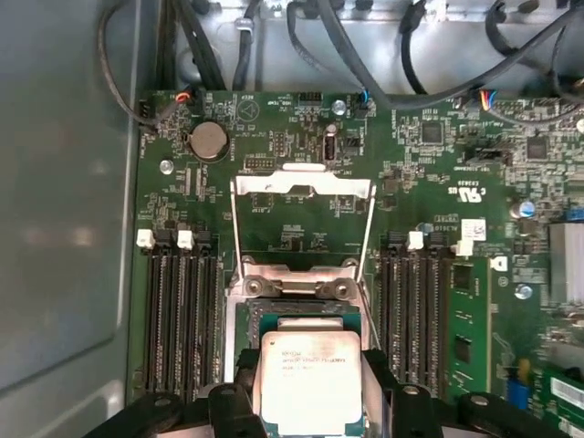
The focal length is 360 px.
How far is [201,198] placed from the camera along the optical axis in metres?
0.198

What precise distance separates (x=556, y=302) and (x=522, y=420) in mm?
123

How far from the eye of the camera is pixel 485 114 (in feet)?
0.656

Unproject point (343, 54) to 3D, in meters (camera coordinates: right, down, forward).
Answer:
(0.023, -0.073, 0.156)

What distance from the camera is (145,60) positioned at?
0.204 metres

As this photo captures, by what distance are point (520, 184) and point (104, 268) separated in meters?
0.221

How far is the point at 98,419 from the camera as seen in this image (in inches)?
6.89

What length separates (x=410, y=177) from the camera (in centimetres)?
19.8

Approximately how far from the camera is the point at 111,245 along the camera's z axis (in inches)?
7.07

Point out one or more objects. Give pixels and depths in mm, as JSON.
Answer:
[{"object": "cpu cover", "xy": [301, 177], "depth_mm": 150}]

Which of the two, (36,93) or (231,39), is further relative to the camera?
(231,39)

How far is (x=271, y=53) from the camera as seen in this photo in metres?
0.219

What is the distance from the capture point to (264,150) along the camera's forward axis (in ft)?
0.656

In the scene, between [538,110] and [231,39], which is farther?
[231,39]

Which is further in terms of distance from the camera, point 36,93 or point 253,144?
point 253,144

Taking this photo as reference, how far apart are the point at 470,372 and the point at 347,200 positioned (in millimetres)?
102

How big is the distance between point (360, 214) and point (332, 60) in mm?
96

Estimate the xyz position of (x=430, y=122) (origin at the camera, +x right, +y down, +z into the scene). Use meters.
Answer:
(0.078, -0.056, 0.200)
